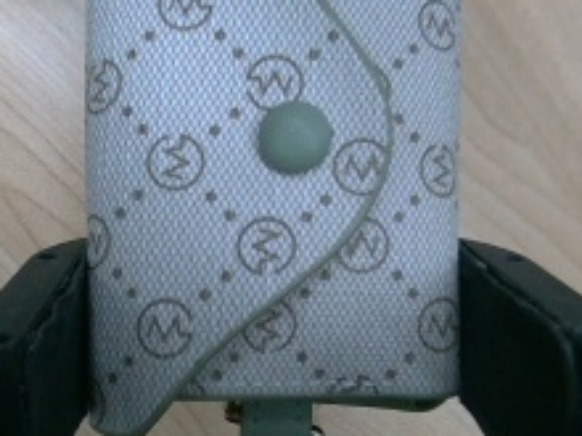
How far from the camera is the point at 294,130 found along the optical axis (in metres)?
0.081

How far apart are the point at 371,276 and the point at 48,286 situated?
0.045 metres

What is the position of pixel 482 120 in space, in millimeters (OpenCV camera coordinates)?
(62, -32, 199)

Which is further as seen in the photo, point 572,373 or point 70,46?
point 70,46

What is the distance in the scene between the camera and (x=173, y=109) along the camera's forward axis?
7.9cm

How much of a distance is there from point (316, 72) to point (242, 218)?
2.3 centimetres

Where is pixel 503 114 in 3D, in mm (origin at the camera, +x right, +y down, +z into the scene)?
(70, -34, 201)

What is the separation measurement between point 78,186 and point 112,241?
8.8 cm

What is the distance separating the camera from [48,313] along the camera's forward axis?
71mm

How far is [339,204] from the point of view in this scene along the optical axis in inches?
3.25

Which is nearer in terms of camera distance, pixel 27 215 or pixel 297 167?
pixel 297 167

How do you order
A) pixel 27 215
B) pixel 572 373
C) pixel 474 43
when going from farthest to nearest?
pixel 474 43 > pixel 27 215 > pixel 572 373

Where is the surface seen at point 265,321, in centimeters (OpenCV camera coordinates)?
(-0.4, 1.5, 8.2)

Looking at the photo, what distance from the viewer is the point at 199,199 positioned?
0.262 ft

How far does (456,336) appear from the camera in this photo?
91mm

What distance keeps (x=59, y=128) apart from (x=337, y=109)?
0.106m

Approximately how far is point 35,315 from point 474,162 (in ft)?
0.531

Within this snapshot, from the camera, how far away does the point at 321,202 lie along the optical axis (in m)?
0.082

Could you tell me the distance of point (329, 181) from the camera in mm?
82

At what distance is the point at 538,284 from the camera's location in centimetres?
8.2

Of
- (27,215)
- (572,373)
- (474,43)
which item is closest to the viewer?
(572,373)

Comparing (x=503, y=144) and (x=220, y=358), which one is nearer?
(x=220, y=358)

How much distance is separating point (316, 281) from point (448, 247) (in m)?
0.021
